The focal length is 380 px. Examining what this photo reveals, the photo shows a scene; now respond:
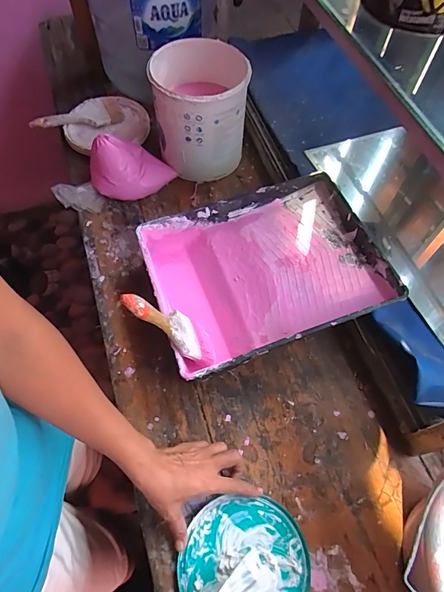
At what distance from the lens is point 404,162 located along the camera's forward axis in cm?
106.9

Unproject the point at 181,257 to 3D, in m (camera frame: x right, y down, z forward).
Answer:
(-0.073, -0.070, 0.683)

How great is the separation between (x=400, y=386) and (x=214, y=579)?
0.352 metres

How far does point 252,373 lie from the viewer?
23.17 inches

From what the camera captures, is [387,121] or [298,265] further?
[387,121]

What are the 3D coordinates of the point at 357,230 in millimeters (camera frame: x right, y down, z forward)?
(225, -108, 624)

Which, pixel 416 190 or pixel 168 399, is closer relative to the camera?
pixel 168 399

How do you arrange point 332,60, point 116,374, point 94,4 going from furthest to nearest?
point 332,60 → point 94,4 → point 116,374

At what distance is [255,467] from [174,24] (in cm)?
82.1

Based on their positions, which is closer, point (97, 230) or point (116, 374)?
point (116, 374)

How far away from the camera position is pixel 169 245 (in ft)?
2.263

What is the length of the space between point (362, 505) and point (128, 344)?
1.362 ft

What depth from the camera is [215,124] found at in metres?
0.682

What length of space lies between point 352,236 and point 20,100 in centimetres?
120.0

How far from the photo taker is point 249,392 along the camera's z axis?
57.6 cm

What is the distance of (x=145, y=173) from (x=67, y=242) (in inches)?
38.77

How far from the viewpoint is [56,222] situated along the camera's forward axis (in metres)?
1.638

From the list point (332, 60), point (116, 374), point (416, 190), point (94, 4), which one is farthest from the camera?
point (416, 190)

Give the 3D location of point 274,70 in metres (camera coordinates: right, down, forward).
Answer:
(0.128, -0.547, 0.923)

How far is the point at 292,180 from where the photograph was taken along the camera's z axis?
67.0 cm

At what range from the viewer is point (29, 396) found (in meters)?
0.349

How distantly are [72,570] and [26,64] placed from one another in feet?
4.352

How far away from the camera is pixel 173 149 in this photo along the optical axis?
29.47 inches
